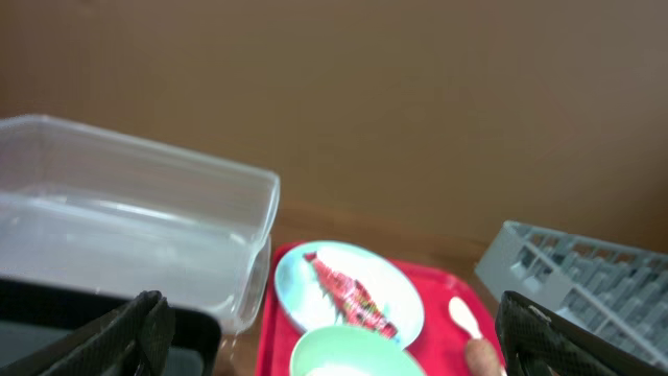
> How much further along its pointing direction must the tool tip go to reach the level of the white spoon at (462, 316)? Answer in millimetres.
257 mm.
> In the wrist camera, up or down from the end effector centerline, how far is the red tray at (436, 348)? Answer in millimetres.
267 mm down.
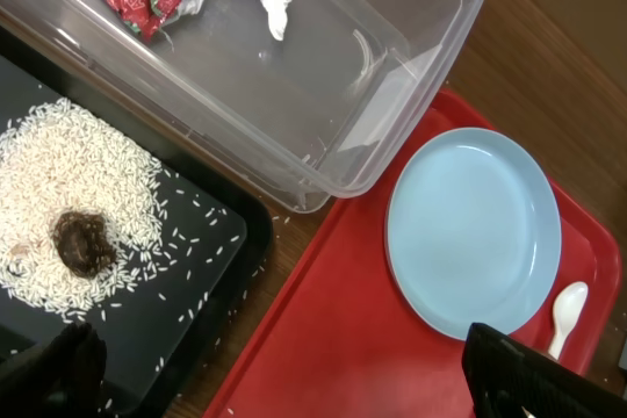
> How much further along its pointing direction must the tool tip go to reach the level of the red tray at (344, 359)? Answer in millimetres.
152 mm.
> In the wrist camera, up or down from the end effector centerline, how far is the red tray? Answer in millimetres.
172 mm down.
